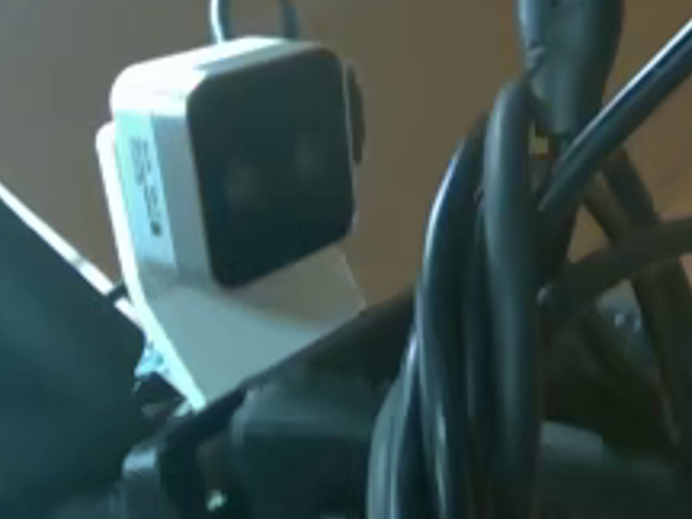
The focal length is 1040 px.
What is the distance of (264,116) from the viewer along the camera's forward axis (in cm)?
21.4

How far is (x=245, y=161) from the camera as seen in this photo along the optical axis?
0.21m

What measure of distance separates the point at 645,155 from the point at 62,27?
1.832 feet

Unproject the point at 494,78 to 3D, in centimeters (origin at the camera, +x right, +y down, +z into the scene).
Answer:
(14.3, -17.1, 97.6)

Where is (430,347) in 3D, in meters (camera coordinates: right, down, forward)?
(0.008, 0.008, 0.098)

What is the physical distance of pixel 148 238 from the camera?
0.22m

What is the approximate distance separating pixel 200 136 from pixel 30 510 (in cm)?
14.2

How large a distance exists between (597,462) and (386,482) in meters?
0.08

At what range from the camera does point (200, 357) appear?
0.723 feet

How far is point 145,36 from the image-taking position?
973mm

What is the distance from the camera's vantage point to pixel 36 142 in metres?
0.99

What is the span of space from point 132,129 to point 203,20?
2.568 feet

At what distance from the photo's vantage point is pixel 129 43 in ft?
3.19

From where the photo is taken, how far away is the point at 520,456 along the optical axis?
0.312ft

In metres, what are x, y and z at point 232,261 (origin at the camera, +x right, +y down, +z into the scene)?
(-0.022, 0.000, 0.214)

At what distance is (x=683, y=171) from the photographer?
39.31 inches

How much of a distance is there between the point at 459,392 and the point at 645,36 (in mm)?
946
